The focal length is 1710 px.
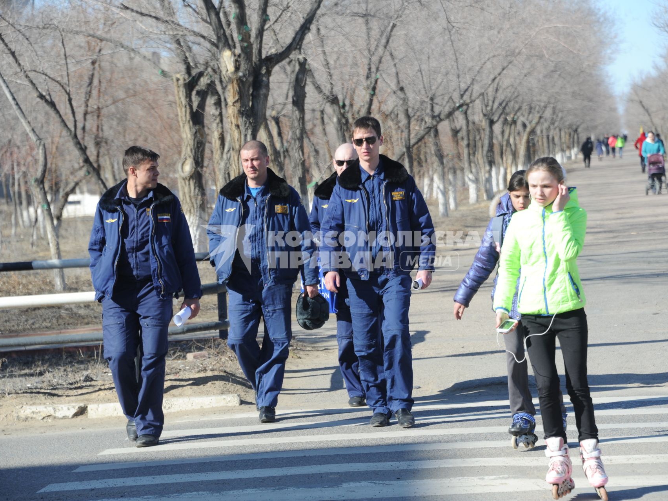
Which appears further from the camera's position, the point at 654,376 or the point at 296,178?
the point at 296,178

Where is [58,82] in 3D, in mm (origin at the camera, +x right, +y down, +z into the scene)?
(-4917, -2991, 30590)

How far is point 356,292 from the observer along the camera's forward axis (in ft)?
40.9

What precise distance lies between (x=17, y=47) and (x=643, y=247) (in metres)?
13.7

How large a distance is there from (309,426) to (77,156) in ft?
153

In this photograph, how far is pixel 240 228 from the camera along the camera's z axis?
13.0 metres

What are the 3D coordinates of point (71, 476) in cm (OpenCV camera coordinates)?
(-164, 142, 1073)

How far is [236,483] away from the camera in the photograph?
1001 cm

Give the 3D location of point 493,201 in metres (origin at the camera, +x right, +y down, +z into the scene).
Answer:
(1.12, -0.34, 12.01)

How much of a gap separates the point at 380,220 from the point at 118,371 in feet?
7.06

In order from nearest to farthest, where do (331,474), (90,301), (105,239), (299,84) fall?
(331,474)
(105,239)
(90,301)
(299,84)

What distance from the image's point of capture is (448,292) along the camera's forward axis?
28.5 metres

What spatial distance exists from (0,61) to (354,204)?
867 inches

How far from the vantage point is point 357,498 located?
30.0 ft

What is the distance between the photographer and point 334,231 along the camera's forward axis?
12516 mm

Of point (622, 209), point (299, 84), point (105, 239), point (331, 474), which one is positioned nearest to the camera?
point (331, 474)

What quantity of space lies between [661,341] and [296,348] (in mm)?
4167

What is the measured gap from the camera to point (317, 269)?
13314 mm

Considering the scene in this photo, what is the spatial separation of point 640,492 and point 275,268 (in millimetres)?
4672

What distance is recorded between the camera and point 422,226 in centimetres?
1246

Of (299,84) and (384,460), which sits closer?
(384,460)

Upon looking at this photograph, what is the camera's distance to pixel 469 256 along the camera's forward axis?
39.5 meters

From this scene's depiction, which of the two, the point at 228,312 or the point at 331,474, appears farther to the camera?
the point at 228,312
